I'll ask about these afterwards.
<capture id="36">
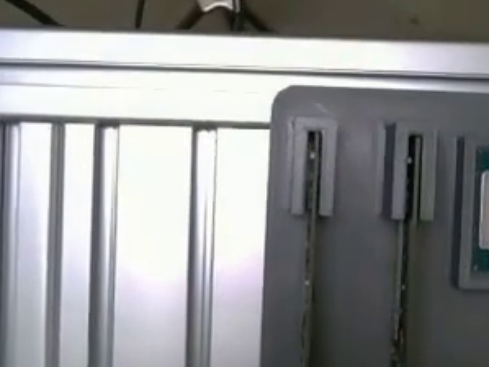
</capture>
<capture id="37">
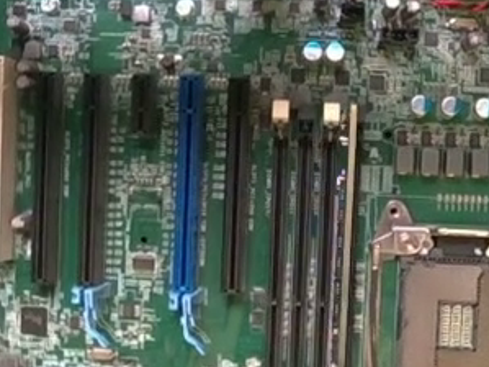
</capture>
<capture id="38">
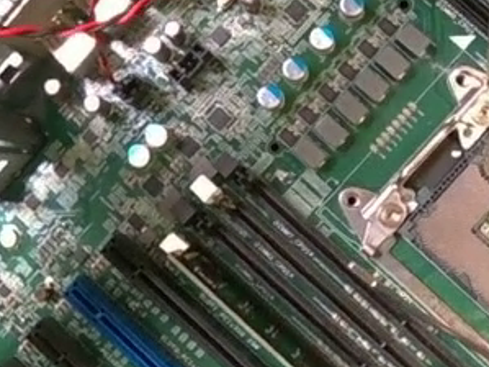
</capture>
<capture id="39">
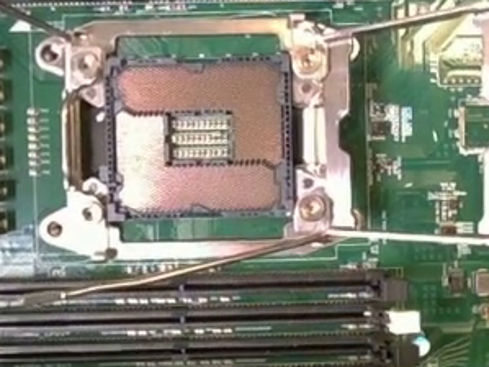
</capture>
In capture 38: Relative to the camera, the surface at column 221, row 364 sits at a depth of 22.1 cm.
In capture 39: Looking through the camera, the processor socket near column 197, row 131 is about 20.8 cm away.
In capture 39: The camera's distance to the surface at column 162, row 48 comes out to 20.9 cm.
